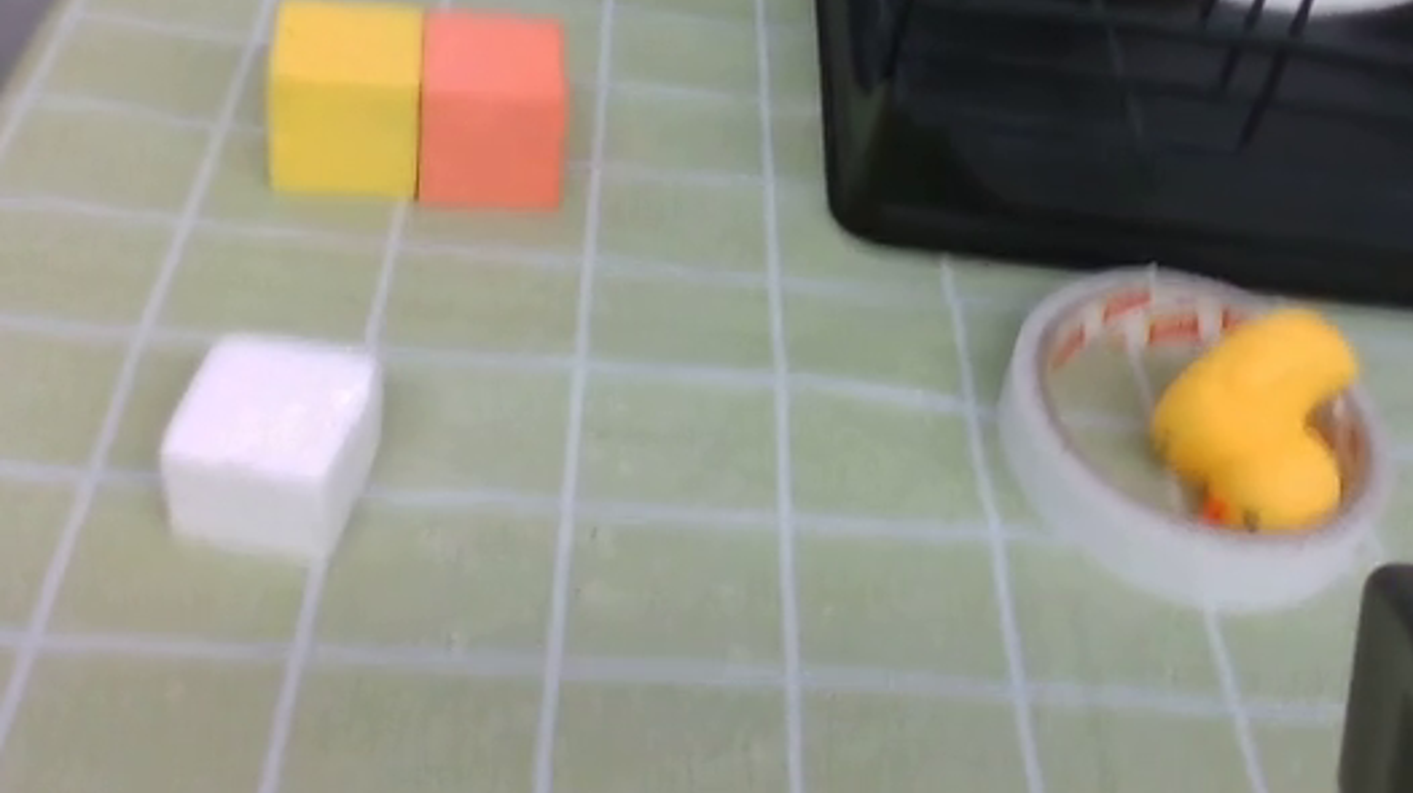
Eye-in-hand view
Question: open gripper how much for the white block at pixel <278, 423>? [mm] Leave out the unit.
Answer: 42

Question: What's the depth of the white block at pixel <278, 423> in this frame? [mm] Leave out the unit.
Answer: 338

